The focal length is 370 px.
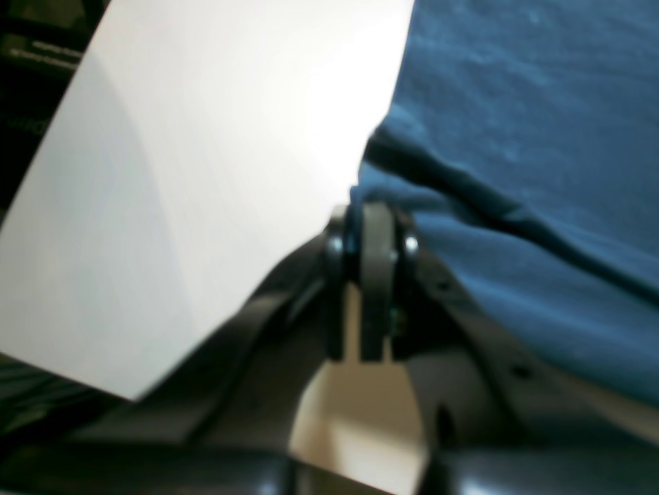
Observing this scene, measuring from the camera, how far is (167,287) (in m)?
0.233

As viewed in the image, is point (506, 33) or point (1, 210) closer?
point (506, 33)

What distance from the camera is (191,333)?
22.4 centimetres

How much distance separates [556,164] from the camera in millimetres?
207

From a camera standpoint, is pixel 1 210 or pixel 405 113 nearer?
pixel 405 113

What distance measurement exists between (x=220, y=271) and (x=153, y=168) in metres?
0.084

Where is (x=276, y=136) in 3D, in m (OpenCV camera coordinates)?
(-0.034, -0.072, 0.246)

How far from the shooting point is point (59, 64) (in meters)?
0.849

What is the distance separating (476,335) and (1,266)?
29.7 centimetres

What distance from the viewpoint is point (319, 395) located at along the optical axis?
0.205 m

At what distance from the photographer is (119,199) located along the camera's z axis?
251mm

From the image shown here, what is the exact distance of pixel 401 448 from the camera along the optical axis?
19.3 centimetres

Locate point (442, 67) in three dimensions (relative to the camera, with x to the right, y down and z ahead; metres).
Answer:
(0.074, -0.117, 0.237)

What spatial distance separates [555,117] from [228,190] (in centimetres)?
20.7

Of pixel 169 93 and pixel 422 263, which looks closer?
pixel 422 263

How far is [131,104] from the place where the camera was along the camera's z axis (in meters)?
0.266

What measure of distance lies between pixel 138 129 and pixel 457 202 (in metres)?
0.213
